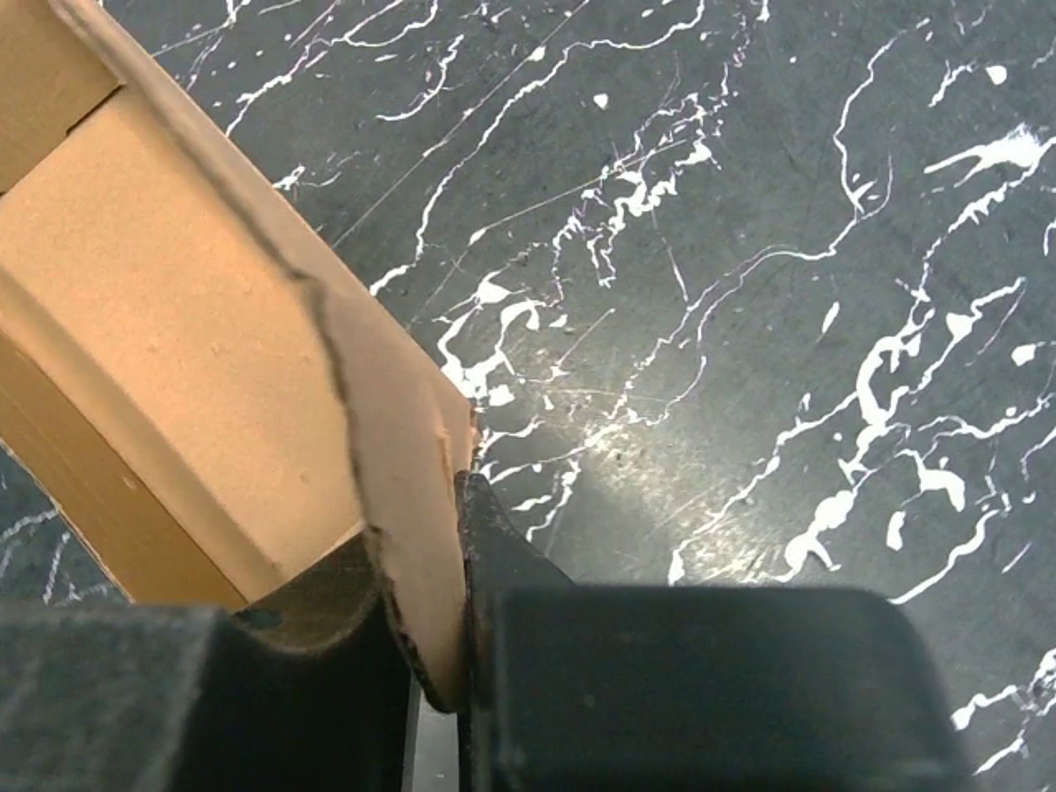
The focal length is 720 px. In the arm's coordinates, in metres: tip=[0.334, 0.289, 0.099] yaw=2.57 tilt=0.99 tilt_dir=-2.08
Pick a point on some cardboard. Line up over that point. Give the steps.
Cardboard: pixel (231, 419)
Going straight down, the gripper lands at: (475, 486)
Gap right in the picture ≈ -0.063 m
Gap up in the picture ≈ 0.019 m
Picture right, in the arm's axes = (cos(yaw), sin(yaw)) = (cos(2.57), sin(2.57)) = (-0.841, 0.541)
Picture up, in the arm's axes = (-sin(yaw), cos(yaw)) = (-0.541, -0.841)
Move = gap right · picture right + gap up · picture up = -0.063 · (-0.841, 0.541) + 0.019 · (-0.541, -0.841) = (0.043, -0.050) m
New position = tip + move = (0.334, 0.289) + (0.043, -0.050) = (0.377, 0.239) m
Length of the move = √(0.043² + (-0.050)²) = 0.066 m
Lined up already (within 0.02 m)? 0.066 ≥ 0.02, so no
